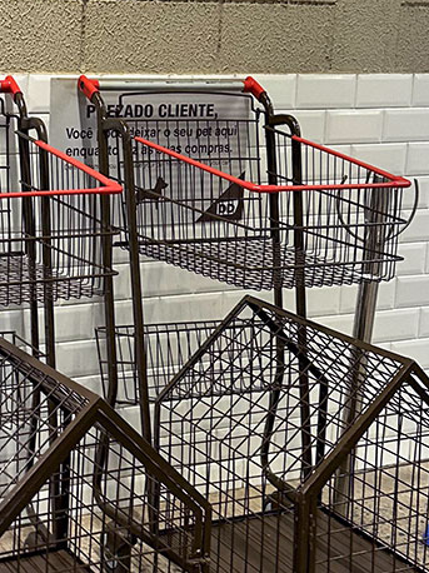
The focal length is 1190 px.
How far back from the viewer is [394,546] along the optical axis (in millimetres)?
2697

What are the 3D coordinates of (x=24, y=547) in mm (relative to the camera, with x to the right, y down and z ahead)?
(-445, 610, 2768)

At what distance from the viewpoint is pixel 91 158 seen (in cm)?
310

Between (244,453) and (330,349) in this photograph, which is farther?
(244,453)

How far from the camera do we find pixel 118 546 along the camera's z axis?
278 centimetres

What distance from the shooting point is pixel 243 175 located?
334 cm

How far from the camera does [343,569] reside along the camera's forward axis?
267 cm

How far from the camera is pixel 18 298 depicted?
2.35m

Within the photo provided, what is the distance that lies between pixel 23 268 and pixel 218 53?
3.29 ft

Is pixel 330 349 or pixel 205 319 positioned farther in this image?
pixel 205 319

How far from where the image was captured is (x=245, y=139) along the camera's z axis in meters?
3.32

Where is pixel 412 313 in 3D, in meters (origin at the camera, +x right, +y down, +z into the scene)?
(0.61, 0.08, 3.74)

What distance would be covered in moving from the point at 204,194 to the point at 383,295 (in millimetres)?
729

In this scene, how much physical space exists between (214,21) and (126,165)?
2.25 feet

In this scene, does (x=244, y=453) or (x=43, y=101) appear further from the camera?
(x=244, y=453)

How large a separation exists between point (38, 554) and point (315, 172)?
138 centimetres

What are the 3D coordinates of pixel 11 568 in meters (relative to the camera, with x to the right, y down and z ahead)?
(-0.45, 0.62, 2.62)

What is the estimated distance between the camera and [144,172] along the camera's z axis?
3.16 metres

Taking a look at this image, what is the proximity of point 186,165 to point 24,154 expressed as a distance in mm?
529

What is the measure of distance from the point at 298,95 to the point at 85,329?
90 cm

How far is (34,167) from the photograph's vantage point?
3030mm
